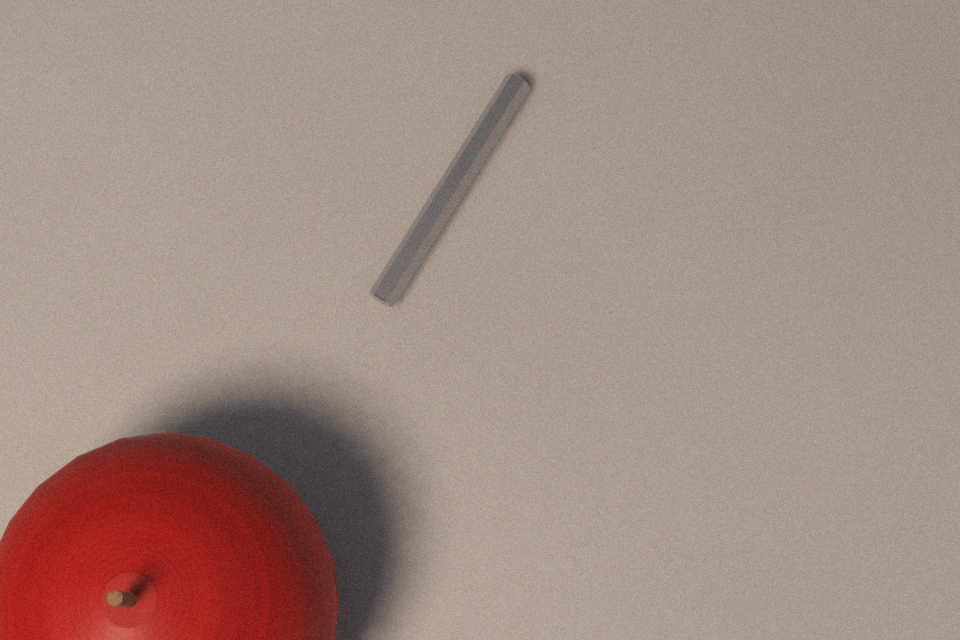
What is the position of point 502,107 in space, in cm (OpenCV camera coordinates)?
(0.5, -4.3, 34.5)

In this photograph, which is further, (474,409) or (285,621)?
(474,409)

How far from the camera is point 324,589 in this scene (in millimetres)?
295

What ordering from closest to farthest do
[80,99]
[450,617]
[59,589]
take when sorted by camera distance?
[59,589] → [450,617] → [80,99]

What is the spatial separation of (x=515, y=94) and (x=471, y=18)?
0.84 inches

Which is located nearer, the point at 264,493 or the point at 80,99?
the point at 264,493

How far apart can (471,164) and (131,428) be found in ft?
0.28

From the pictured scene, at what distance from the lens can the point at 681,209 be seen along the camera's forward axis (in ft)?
1.13

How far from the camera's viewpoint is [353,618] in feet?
1.08

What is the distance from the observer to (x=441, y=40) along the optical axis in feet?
1.16

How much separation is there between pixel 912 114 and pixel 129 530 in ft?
0.59

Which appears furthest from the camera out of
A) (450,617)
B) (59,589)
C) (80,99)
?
(80,99)

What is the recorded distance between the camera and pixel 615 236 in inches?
13.57

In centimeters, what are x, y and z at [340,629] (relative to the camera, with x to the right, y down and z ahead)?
(-2.7, 6.0, 33.0)

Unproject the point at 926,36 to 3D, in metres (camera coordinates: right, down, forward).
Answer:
(0.093, -0.059, 0.352)

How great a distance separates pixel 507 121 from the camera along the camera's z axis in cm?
34.7

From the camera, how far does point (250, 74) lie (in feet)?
1.16

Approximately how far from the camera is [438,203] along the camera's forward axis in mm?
342

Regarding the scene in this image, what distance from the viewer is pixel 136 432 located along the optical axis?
1.109 feet

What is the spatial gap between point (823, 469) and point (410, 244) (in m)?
0.09

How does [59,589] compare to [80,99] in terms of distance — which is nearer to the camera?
[59,589]

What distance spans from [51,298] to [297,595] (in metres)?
0.10
